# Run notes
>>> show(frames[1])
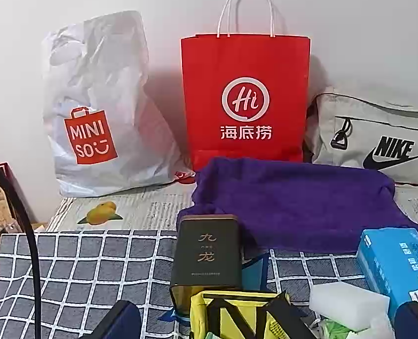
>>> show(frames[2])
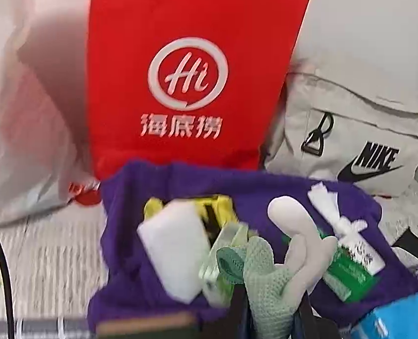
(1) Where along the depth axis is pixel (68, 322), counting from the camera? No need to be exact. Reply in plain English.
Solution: It's roughly 0.23 meters from the lens.
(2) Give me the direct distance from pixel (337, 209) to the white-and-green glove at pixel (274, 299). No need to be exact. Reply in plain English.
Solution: Estimated: 0.33 meters.
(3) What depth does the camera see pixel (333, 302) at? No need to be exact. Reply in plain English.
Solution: I'd estimate 0.29 meters.
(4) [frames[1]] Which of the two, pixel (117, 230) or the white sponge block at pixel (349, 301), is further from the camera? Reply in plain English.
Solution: Looks like pixel (117, 230).
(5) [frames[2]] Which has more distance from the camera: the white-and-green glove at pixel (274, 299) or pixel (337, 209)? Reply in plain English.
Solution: Pixel (337, 209) is further away.
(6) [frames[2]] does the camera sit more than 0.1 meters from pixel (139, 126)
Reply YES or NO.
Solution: YES
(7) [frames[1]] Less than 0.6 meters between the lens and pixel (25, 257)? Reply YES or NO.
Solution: YES
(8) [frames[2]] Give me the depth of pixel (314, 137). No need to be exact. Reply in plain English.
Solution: Looks like 0.41 meters.
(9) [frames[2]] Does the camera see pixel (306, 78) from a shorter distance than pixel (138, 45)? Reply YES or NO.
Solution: NO
